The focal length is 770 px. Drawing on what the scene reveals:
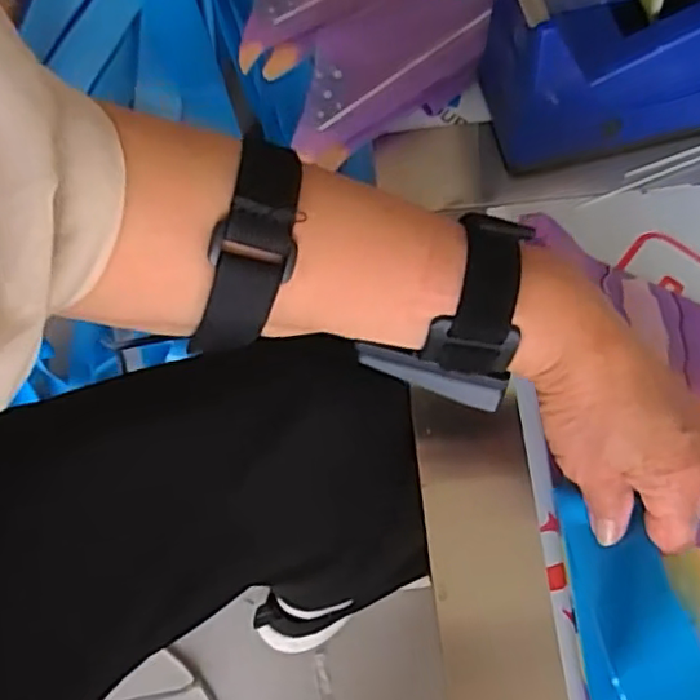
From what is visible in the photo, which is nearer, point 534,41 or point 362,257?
point 362,257

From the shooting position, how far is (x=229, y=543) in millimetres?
351

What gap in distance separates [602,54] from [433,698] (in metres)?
0.63

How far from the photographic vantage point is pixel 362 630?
0.79m

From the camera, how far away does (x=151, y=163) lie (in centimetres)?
24.7

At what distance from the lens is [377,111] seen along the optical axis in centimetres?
44.9

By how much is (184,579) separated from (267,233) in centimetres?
17.5

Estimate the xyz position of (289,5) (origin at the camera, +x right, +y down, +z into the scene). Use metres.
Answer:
(-0.034, -0.205, 0.475)

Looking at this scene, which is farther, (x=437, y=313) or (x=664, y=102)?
(x=664, y=102)

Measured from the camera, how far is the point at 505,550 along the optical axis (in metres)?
0.71

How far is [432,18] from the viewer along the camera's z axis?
0.46 meters

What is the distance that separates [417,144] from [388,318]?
0.23 metres

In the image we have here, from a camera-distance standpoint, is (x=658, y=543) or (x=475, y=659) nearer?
(x=658, y=543)

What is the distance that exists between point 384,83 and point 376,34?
0.04 m

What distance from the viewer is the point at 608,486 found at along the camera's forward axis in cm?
32.2

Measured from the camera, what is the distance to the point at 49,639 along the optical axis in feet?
1.08

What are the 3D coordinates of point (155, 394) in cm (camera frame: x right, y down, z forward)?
(-9.1, 2.2, 37.3)

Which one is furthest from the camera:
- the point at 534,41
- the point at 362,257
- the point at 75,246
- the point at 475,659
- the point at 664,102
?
the point at 475,659

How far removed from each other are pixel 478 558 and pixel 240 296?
52.8cm

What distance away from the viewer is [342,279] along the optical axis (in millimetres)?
269

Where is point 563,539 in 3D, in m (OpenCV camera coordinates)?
(0.104, 0.092, 0.361)

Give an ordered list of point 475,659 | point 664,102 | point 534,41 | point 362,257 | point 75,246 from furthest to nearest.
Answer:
point 475,659 → point 664,102 → point 534,41 → point 362,257 → point 75,246

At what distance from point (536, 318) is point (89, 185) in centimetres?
15.9
